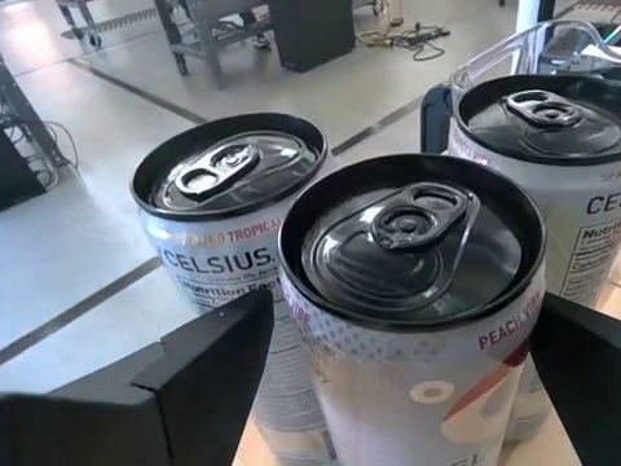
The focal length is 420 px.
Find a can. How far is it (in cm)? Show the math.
Pixel: (412, 234)
Edge pixels: (293, 310), (538, 310)
Span in the image = 538 − 293 = 245 px
Physical span ≈ 5.0 cm
Distance = focal length × physical span / span in the image = 420 × 5.0 / 245 = 8.6 cm
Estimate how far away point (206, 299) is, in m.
0.111
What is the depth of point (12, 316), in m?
1.556
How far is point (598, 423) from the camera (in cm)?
7.8
